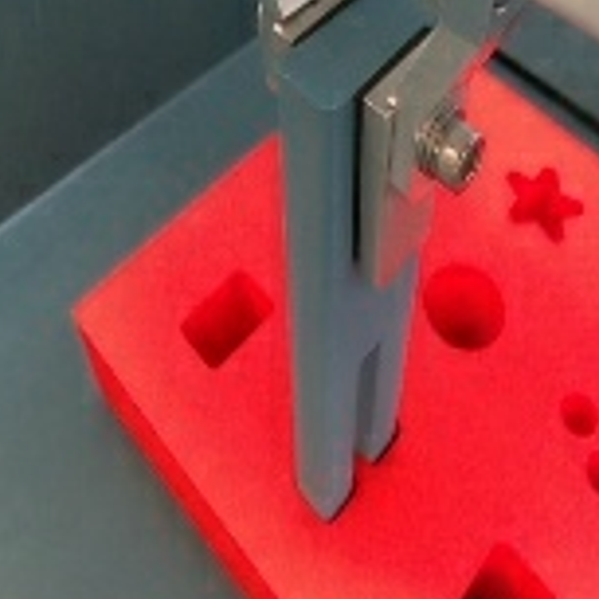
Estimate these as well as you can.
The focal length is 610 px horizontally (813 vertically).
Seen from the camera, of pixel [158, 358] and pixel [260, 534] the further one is pixel [158, 358].
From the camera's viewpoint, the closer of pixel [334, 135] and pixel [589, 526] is pixel [334, 135].
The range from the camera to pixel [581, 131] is 15.4 inches.
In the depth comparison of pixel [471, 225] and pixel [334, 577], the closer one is pixel [334, 577].
